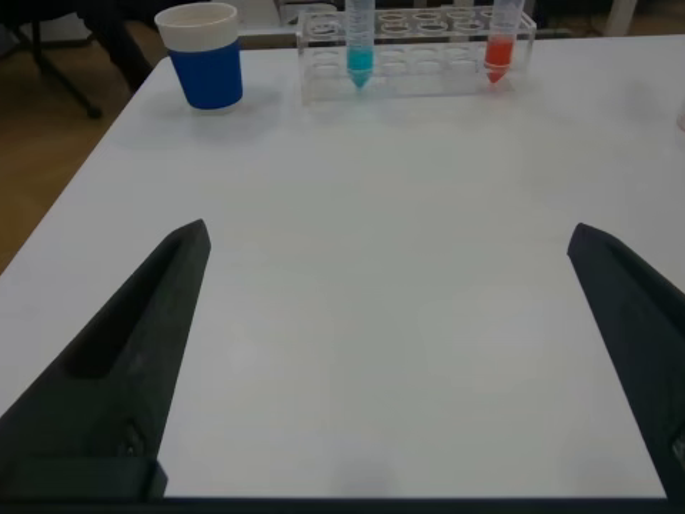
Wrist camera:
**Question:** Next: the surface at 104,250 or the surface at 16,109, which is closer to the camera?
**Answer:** the surface at 104,250

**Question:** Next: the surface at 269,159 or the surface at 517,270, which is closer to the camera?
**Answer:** the surface at 517,270

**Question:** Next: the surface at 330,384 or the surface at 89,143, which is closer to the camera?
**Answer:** the surface at 330,384

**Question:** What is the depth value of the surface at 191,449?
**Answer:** ~24cm

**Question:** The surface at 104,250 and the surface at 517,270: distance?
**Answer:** ~30cm

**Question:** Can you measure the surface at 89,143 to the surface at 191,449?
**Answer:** ~202cm

